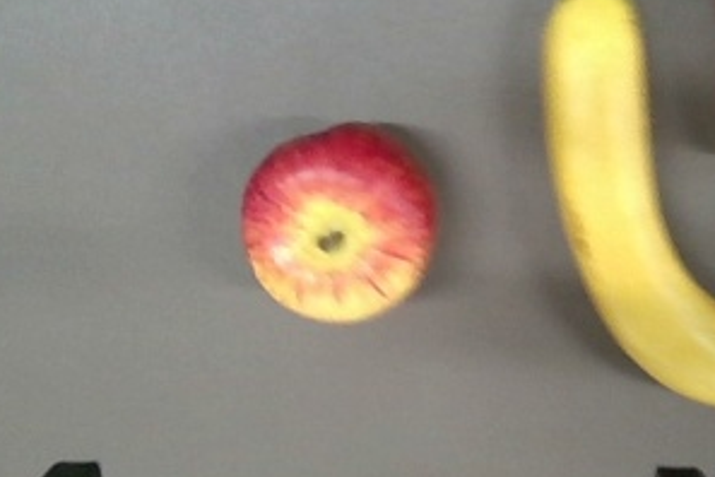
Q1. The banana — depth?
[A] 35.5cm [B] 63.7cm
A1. [A] 35.5cm

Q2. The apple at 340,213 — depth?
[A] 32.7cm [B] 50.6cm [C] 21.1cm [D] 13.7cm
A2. [A] 32.7cm

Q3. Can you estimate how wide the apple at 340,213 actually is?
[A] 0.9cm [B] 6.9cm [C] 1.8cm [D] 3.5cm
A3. [B] 6.9cm

